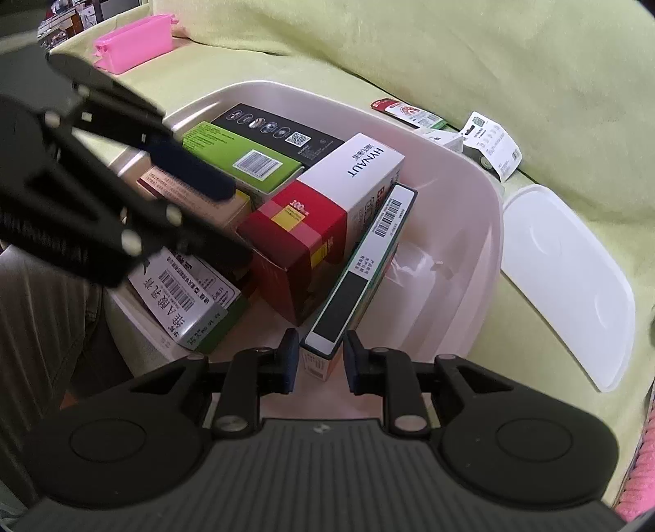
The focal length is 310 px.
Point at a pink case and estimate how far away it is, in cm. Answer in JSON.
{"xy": [144, 39], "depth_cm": 57.7}
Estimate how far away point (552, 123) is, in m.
0.311
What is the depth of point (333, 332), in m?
0.157
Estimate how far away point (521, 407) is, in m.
0.052
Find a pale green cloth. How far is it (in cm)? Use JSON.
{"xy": [446, 69], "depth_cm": 38.1}
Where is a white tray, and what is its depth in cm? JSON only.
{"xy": [449, 250], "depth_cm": 25.7}
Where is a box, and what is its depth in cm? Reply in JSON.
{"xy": [308, 229], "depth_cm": 18.1}
